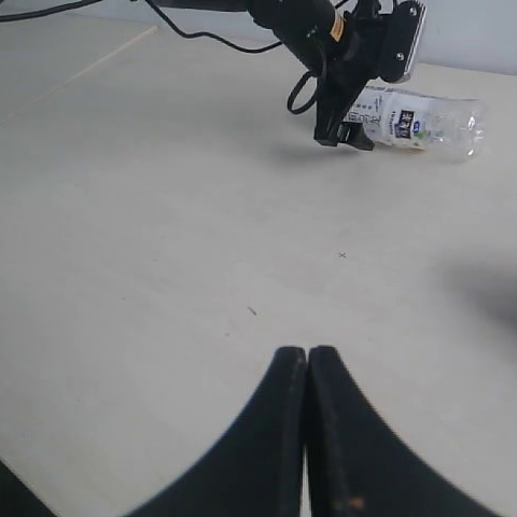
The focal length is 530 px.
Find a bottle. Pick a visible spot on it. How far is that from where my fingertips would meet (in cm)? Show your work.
Where the fingertips would meet: pixel (310, 387), depth ≈ 12.0 cm
Bottle: pixel (397, 117), depth ≈ 58.6 cm
Ahead = object depth − fingertip depth = 58.6 − 12.0 = 46.6 cm
Right of the fingertips ≈ 10.2 cm
Down from the fingertips ≈ -16.7 cm
Distance = √(ahead² + right² + down²) = √(46.6² + 10.2² + (-16.7)²) = 50.5 cm
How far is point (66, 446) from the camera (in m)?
0.439
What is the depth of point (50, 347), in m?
0.517
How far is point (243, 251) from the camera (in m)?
0.561
